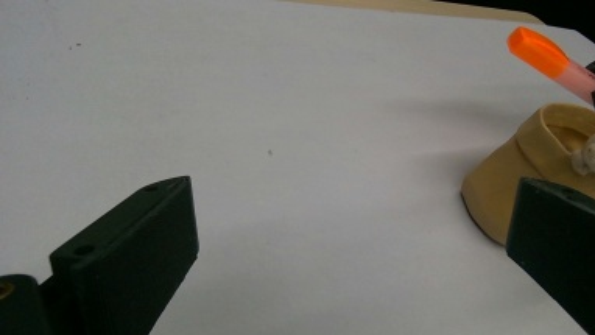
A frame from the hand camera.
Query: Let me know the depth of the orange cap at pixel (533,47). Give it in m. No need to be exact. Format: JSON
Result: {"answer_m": 0.23}
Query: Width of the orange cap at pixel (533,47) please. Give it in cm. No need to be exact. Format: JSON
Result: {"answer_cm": 2}
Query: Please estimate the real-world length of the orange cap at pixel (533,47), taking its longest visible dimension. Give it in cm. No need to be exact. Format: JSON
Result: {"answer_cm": 5}
